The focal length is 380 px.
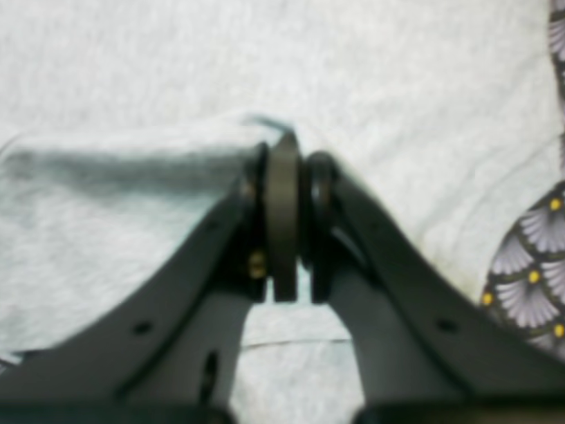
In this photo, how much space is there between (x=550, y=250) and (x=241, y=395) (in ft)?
0.566

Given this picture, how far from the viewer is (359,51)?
0.191 metres

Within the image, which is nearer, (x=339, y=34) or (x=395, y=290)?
(x=395, y=290)

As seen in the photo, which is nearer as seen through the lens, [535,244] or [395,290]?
[395,290]

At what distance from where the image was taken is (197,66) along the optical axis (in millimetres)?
189

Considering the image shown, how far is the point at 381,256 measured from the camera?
0.244 ft

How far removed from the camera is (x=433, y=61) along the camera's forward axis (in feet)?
0.629

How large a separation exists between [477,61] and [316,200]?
157mm

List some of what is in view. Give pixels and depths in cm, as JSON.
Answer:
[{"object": "T-shirt", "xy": [97, 178], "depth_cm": 18.5}]

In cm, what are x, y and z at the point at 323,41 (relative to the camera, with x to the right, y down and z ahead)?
(2.2, -8.8, 19.0)

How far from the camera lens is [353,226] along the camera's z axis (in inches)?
3.25

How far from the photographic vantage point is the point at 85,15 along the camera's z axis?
18.7 cm

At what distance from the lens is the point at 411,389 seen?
6.1 cm

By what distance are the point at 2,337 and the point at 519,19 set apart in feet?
0.998

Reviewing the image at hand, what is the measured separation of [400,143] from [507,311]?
0.102 m

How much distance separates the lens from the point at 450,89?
19.2cm

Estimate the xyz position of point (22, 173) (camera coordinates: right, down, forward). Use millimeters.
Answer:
(-122, -19, 184)
